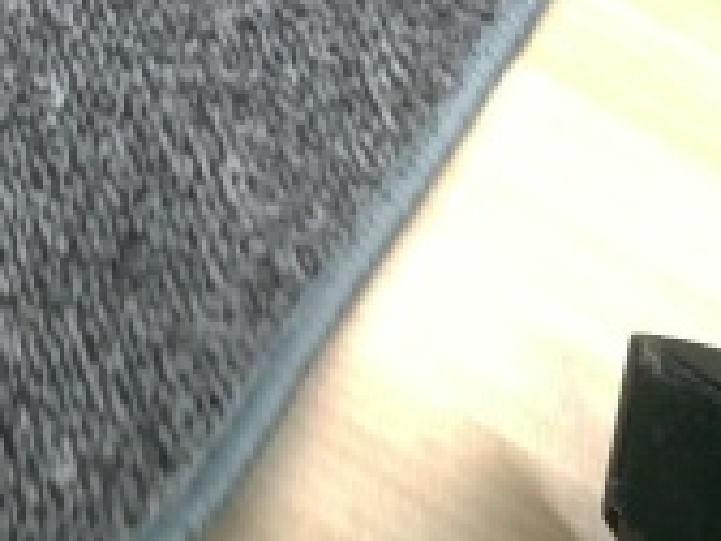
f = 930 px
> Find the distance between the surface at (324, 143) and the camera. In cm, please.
Approximately 12.7 cm.
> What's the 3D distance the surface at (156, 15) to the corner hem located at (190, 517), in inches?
Approximately 2.8 in.
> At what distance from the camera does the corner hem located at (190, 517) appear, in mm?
Approximately 102 mm.
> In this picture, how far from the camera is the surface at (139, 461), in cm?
Approximately 10.3 cm.
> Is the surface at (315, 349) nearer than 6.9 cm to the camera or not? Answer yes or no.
No.
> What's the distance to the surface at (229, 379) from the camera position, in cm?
Approximately 11.0 cm.
